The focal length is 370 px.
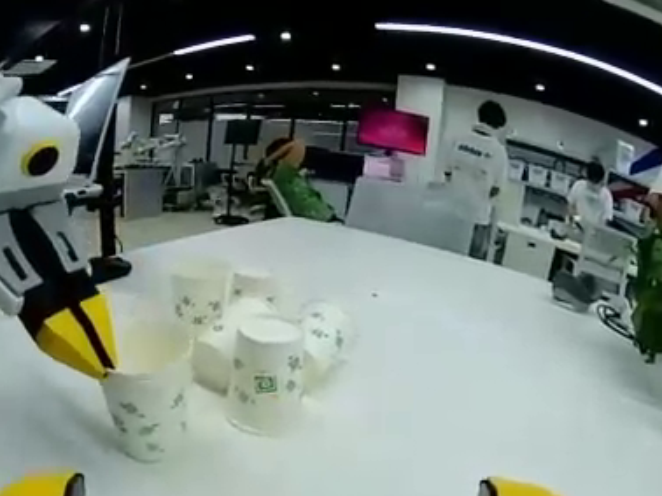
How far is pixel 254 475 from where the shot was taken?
0.750ft

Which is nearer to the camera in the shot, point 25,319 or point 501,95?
point 25,319

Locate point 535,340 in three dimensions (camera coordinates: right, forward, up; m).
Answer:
(0.365, 0.568, -0.147)

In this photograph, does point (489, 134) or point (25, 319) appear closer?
point (25, 319)

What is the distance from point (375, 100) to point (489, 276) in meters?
4.683

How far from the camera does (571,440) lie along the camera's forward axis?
30.6cm

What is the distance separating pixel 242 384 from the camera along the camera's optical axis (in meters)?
0.274

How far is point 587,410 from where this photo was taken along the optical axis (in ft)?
1.195

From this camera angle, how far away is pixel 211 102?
5.061 meters

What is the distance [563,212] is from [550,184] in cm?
40.1

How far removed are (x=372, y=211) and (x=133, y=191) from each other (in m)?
4.201

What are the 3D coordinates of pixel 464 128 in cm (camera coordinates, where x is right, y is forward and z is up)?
(184.9, 465.7, 165.8)

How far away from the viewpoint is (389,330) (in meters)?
0.523

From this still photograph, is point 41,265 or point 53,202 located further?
point 53,202

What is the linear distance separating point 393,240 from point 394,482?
100.2 cm

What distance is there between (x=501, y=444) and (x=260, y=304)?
0.287 meters

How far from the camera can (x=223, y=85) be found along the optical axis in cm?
506.9

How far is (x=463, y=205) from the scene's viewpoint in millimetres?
1186

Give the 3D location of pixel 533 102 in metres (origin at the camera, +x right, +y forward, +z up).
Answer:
(2.793, 4.242, 2.058)

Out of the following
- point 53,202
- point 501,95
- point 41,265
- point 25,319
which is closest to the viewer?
point 25,319

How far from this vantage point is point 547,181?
4.220 metres

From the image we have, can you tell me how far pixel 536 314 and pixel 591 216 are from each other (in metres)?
3.349

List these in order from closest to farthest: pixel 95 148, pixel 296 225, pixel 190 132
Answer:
pixel 95 148
pixel 296 225
pixel 190 132
